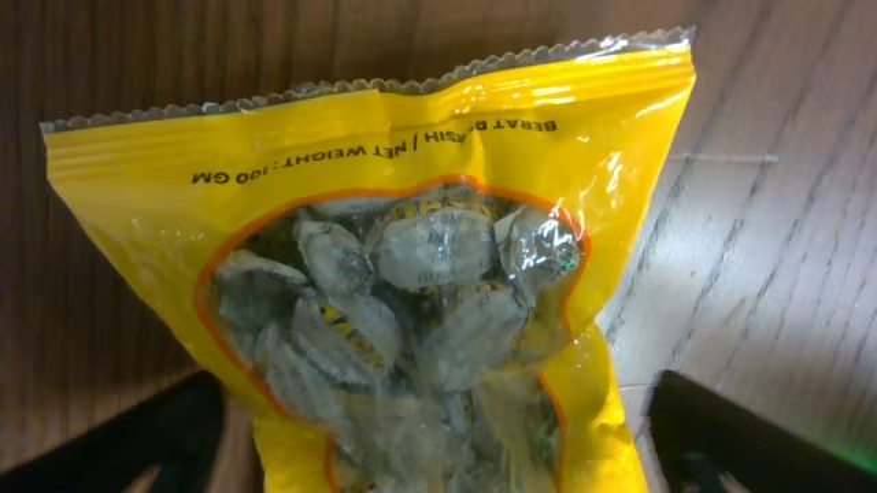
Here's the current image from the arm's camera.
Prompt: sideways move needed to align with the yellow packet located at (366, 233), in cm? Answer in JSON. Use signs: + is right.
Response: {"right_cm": -1.2}

